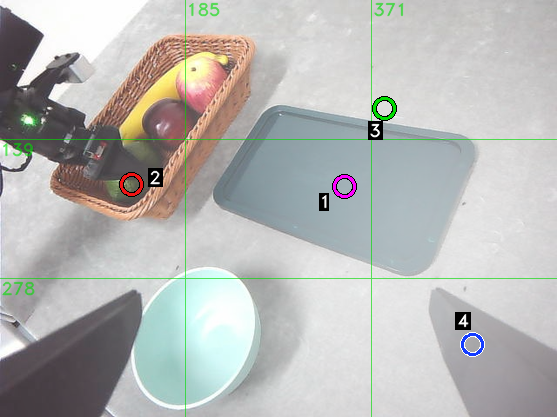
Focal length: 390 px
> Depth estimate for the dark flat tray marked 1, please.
Approx. 42.7 cm.
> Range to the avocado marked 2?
Approx. 47.1 cm.
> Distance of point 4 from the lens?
Approx. 9.8 cm.
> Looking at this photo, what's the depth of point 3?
Approx. 46.8 cm.
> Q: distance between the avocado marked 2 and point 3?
Approx. 31.5 cm.
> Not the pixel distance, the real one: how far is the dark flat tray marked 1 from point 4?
Approx. 33.5 cm.
